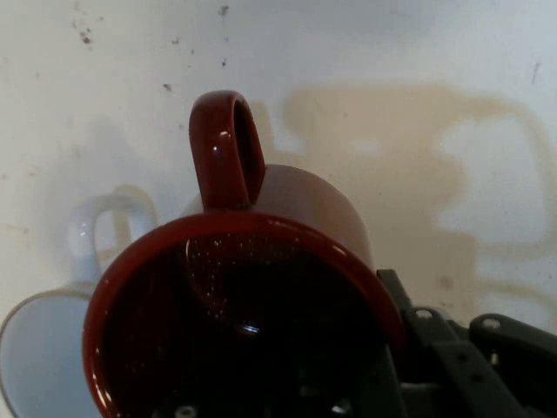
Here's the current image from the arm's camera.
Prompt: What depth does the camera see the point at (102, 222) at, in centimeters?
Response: The point at (102, 222) sits about 36.7 cm away.

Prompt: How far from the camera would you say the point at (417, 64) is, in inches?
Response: Estimated at 11.4 in.

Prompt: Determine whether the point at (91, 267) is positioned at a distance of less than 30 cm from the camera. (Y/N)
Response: N

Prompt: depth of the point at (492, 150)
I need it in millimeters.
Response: Close to 289 mm.

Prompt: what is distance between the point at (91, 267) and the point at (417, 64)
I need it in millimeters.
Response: Looks like 256 mm.

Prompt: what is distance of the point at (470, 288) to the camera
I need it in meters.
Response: Around 0.310 m.

